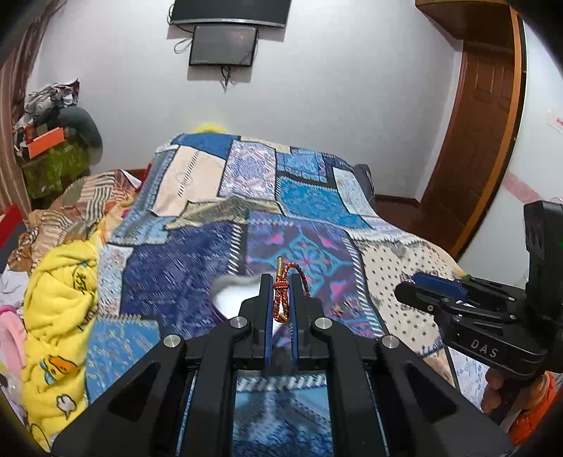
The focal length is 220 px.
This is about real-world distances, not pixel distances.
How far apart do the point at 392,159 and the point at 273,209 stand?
1.721 m

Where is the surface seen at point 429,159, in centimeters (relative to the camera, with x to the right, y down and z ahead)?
(152.3, -70.2, 179.4)

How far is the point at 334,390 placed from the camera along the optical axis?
1.88 inches

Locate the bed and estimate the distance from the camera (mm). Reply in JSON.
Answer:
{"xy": [303, 197], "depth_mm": 661}

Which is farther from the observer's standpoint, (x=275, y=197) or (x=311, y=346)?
(x=275, y=197)

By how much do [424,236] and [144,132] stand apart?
2.494 meters

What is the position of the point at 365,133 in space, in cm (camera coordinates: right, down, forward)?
(65.9, -74.4, 152.6)

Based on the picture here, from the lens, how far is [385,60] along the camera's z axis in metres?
1.152

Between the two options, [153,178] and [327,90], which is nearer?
[153,178]

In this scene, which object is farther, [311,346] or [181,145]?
[181,145]

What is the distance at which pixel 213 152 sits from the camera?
67.2 centimetres

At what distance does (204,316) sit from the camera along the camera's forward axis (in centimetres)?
23.4

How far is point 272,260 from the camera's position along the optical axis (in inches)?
12.78

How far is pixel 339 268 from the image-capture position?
33.2 centimetres

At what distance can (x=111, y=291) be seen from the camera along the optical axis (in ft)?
0.852

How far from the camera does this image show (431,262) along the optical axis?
346 millimetres

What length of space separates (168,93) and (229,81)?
0.408 meters

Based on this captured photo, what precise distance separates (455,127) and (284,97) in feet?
5.408
